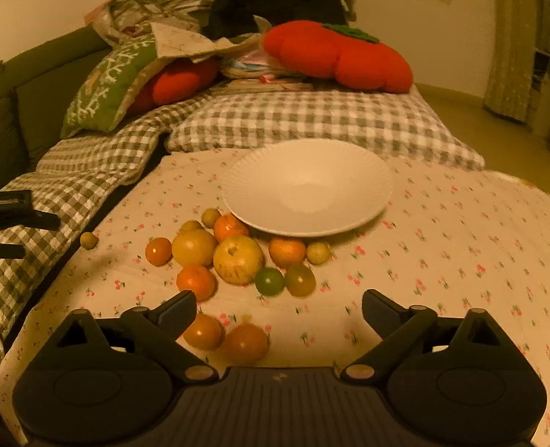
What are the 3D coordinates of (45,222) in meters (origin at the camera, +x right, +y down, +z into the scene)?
(-0.228, -0.002, 0.199)

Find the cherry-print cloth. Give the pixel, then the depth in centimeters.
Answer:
[446, 258], 25.9 centimeters

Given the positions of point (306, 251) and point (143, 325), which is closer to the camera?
point (143, 325)

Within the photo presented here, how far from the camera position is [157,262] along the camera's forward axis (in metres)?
0.29

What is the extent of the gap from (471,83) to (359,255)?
7.634ft

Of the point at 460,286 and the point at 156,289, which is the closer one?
the point at 460,286

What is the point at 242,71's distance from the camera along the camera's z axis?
24.59 inches

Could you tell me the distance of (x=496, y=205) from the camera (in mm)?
307

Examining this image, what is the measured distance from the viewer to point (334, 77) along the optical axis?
1.618ft

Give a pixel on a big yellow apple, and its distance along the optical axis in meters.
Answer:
(238, 258), 0.253 meters

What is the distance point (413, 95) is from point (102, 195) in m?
0.66

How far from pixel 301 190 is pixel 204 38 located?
537mm

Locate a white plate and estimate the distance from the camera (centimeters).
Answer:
(307, 185), 37.1 centimeters

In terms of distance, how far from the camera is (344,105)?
44.6 centimetres

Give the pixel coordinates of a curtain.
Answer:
[512, 54]

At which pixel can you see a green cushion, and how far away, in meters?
(109, 87), 0.466 meters

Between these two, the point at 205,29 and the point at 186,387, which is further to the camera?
the point at 205,29

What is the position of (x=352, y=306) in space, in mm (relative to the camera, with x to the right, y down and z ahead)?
(70, 74, 232)

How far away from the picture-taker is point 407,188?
1.161 ft

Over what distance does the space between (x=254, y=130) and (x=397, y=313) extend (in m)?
0.43

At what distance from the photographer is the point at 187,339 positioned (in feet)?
0.68

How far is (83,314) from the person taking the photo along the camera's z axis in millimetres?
72
